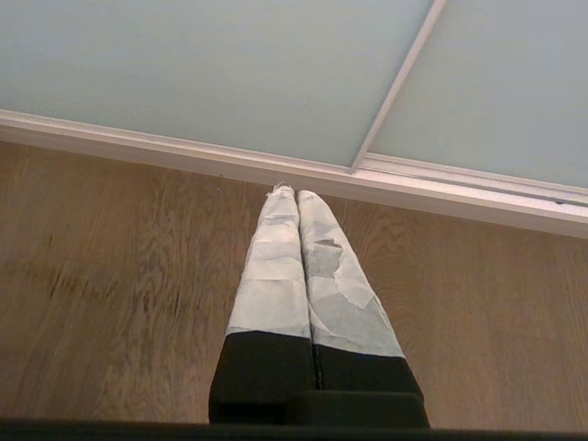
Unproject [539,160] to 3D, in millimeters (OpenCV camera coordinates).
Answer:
(425, -105, 722)

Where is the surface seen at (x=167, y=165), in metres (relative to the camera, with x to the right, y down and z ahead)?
(-0.270, -0.118, 0.815)

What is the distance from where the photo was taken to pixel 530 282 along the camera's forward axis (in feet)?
2.80

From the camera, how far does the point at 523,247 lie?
88.6 centimetres

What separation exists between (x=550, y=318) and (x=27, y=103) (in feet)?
3.65

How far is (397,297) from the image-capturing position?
792 mm

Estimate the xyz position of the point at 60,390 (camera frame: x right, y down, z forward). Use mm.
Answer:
(-393, 287, 621)

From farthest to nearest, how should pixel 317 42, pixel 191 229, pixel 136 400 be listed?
1. pixel 191 229
2. pixel 136 400
3. pixel 317 42

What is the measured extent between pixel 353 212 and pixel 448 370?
13.84 inches

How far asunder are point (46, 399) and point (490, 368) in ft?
2.60

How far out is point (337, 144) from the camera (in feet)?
2.37

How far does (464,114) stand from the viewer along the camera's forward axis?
24.64 inches

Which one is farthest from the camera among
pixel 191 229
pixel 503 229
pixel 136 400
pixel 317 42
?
pixel 503 229

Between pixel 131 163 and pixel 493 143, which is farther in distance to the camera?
pixel 131 163

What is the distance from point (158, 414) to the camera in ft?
2.05

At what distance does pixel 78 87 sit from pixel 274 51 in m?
0.36

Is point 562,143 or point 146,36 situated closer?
point 146,36

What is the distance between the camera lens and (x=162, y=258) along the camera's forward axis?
74.3cm

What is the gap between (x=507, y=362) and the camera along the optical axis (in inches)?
30.49

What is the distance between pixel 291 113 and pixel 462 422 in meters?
0.60

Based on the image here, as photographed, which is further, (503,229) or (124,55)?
(503,229)

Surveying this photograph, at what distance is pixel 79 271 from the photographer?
70.5 cm

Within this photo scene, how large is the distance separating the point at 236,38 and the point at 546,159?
0.57 m
